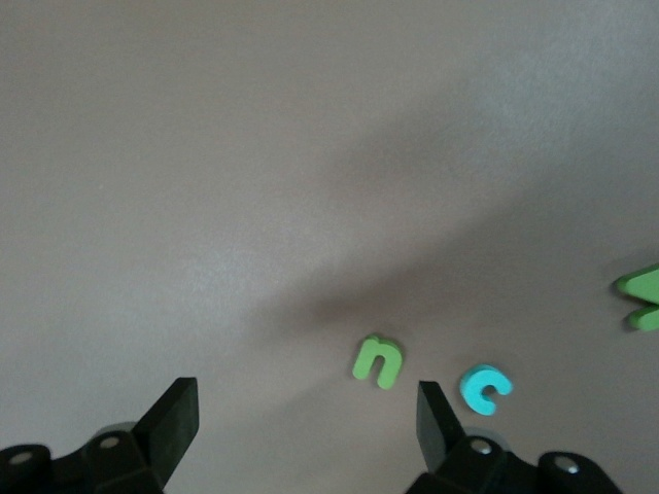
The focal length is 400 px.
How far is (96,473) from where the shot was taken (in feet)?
0.32

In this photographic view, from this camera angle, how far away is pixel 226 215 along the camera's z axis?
0.22m

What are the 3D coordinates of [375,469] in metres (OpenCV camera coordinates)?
(0.025, 0.126, 0.229)

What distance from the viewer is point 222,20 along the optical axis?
0.21 m

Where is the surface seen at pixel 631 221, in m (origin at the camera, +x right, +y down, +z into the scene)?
(0.159, -0.016, 0.210)

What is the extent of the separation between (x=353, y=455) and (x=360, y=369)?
0.177 feet

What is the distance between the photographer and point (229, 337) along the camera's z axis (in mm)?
228

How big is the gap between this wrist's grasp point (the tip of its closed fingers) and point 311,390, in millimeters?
66

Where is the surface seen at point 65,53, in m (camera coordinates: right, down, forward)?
(-0.149, -0.111, 0.220)

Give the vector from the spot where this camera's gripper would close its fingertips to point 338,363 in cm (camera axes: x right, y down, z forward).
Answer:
(1.3, 0.1, 6.1)

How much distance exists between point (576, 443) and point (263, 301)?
192mm

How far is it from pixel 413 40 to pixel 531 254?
13.0cm

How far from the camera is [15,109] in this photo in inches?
8.84

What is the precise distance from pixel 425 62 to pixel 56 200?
0.723ft

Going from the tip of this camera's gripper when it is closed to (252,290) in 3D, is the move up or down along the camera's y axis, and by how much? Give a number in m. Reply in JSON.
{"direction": "up", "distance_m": 0.040}

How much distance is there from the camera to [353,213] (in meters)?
0.22

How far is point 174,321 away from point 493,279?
181 millimetres

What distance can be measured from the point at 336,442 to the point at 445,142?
0.18m

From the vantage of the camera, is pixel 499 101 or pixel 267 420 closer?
pixel 499 101

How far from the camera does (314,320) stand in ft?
0.74

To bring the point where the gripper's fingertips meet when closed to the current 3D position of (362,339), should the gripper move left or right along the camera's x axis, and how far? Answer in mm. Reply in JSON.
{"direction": "right", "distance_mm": 27}

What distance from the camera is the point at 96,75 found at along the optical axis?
0.22m

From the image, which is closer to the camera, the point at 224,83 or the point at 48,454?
the point at 48,454

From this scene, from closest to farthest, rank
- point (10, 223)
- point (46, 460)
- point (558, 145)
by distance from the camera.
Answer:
point (46, 460), point (558, 145), point (10, 223)

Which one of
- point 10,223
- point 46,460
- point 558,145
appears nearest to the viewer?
point 46,460

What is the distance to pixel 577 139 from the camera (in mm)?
208

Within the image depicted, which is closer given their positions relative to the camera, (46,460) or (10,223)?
(46,460)
